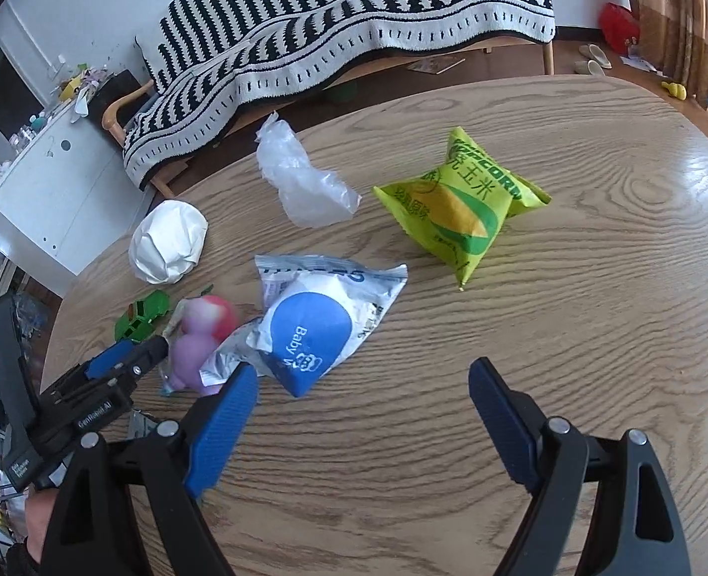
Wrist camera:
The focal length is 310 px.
lens-to-point at (383, 443) distance: 144 millimetres
the point at (518, 309) depth (from camera): 150 millimetres
nearer the camera, the point at (185, 115) or the point at (459, 291): the point at (459, 291)
viewer distance to the point at (294, 193): 199 millimetres
camera range to the point at (206, 64): 792 millimetres
sensor-to-point at (122, 186) distance: 1285 millimetres
